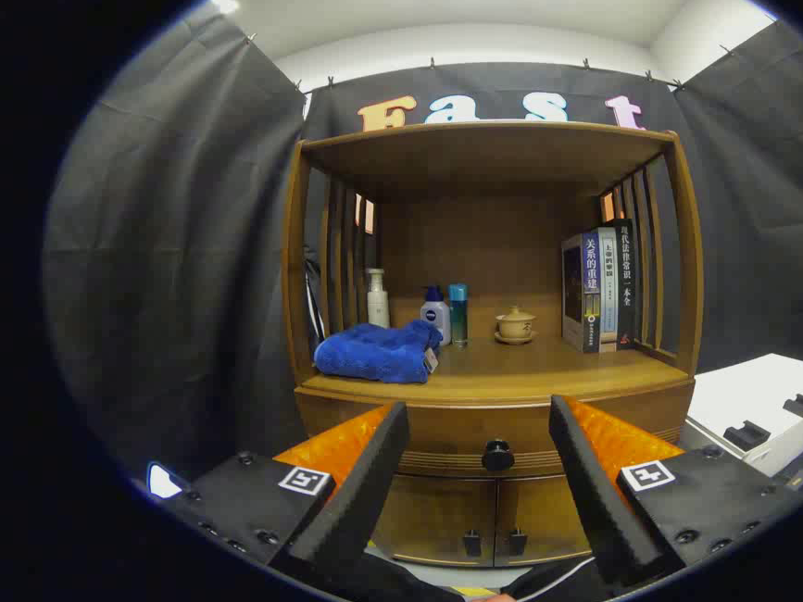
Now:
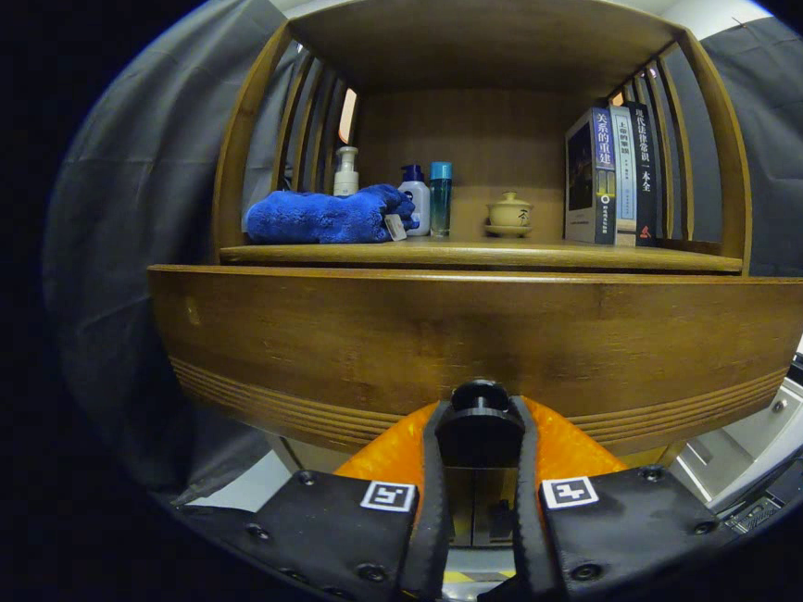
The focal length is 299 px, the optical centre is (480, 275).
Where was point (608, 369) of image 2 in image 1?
hidden
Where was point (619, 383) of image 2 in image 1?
hidden
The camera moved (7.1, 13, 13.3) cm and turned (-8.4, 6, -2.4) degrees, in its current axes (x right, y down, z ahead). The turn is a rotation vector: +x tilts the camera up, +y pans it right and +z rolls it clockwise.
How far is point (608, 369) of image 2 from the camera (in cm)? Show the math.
In image 1: hidden, so can't triangulate
Depth by eye ≈ 14.6 cm
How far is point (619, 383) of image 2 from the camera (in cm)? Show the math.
In image 1: hidden, so can't triangulate
Depth by eye ≈ 14.8 cm
